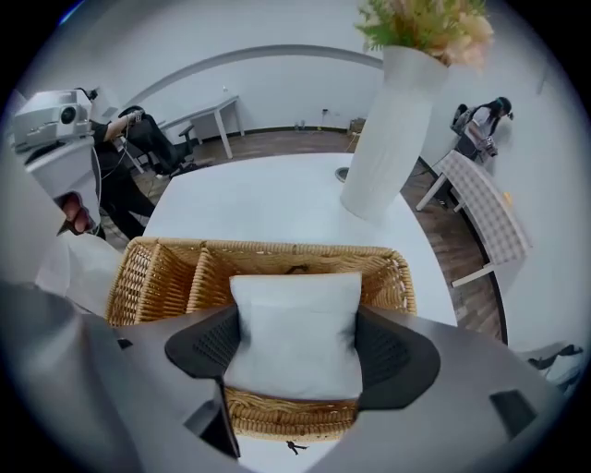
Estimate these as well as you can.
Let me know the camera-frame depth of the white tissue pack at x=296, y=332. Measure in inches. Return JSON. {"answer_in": 2.8}
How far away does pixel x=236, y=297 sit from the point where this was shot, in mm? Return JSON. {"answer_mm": 79}
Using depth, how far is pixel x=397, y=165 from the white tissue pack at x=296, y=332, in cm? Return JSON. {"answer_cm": 19.9}
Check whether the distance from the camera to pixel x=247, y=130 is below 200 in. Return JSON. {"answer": true}
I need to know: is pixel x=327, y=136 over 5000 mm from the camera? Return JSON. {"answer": false}
